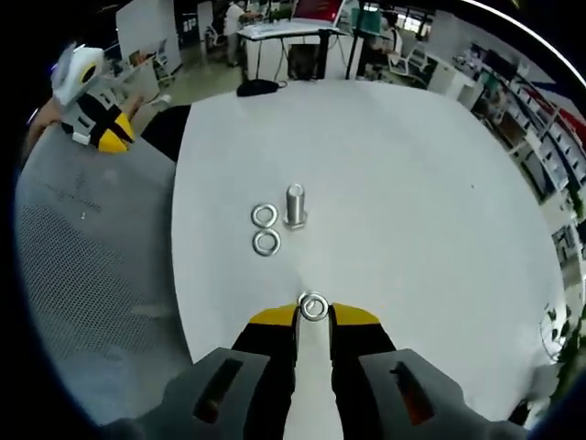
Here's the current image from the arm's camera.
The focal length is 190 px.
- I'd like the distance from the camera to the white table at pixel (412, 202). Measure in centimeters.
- It's 28.1 cm away.
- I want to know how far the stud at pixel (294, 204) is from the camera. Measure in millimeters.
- Looks like 202 mm.
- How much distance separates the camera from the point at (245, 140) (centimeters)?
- Maybe 32.4 cm.
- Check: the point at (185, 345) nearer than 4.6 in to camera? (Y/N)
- N
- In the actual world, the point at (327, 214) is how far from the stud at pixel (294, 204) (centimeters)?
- I get 7.1 cm.
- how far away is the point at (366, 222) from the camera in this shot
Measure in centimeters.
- Its depth is about 25.7 cm.
